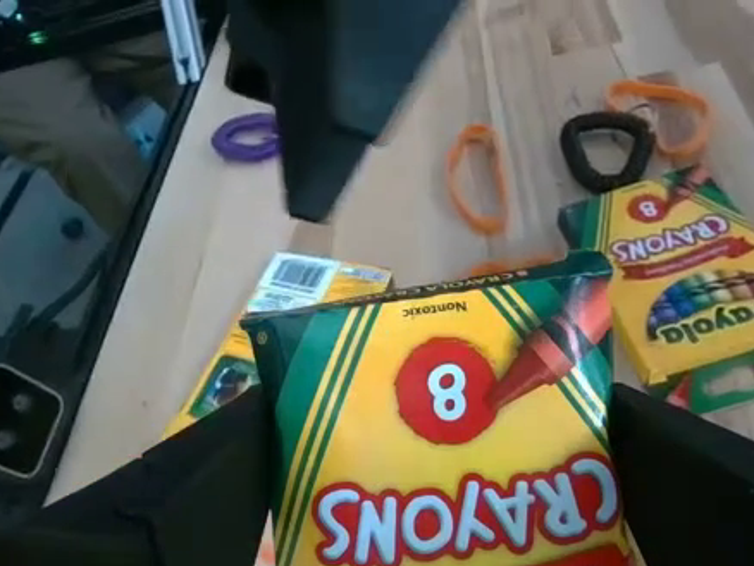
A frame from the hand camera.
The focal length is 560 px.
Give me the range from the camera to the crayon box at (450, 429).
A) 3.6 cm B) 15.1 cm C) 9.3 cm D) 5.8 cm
C) 9.3 cm
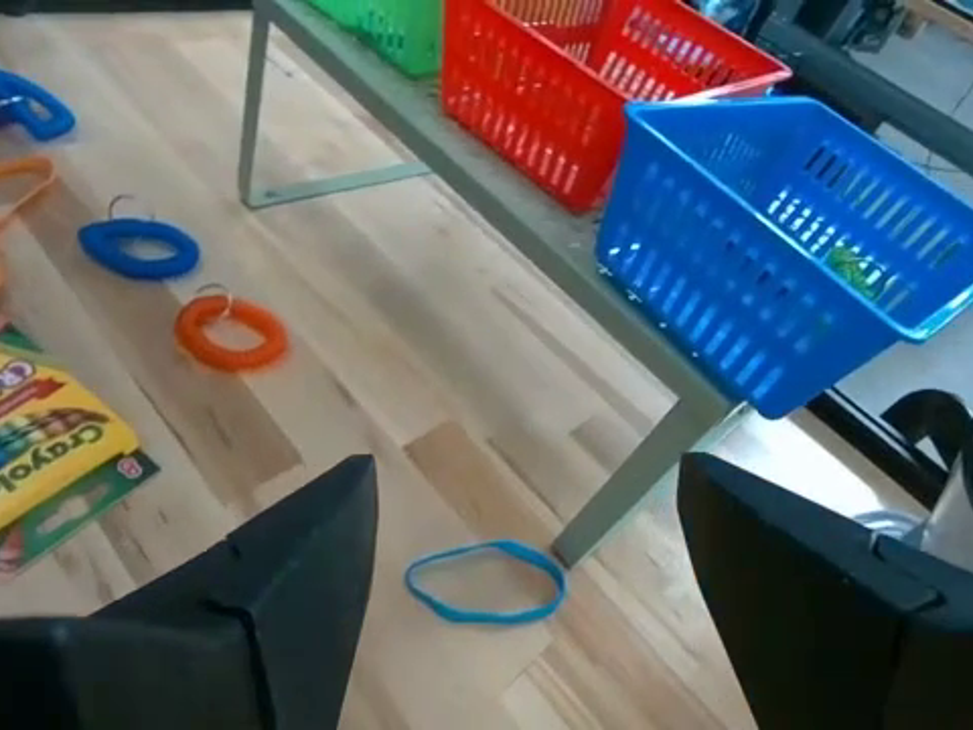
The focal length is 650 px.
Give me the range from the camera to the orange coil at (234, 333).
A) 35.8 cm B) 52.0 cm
A) 35.8 cm
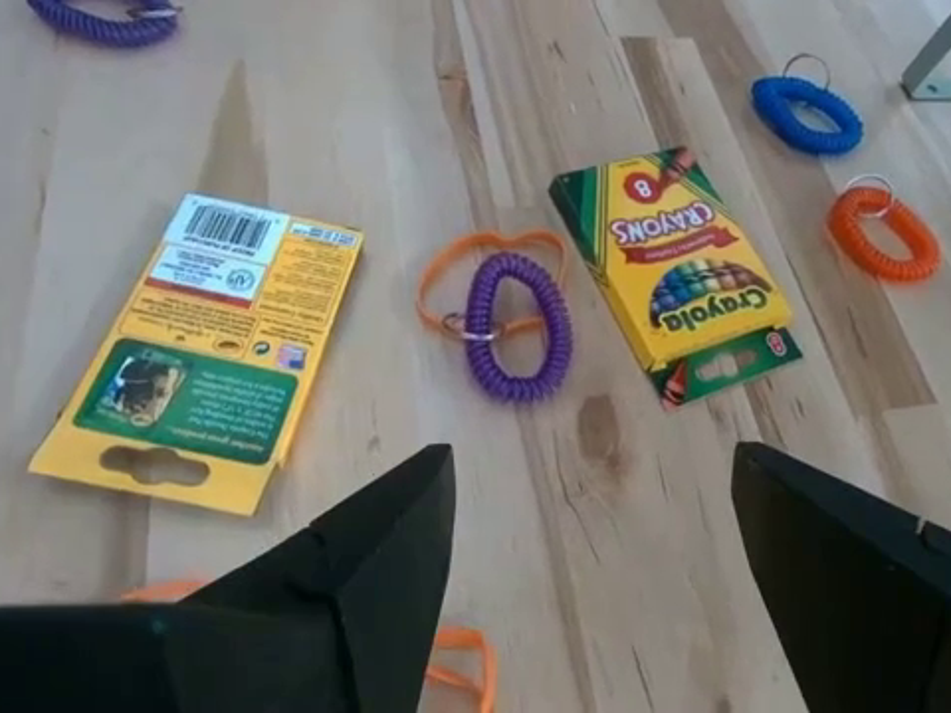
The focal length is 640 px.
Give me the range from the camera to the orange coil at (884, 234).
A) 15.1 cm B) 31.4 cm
B) 31.4 cm
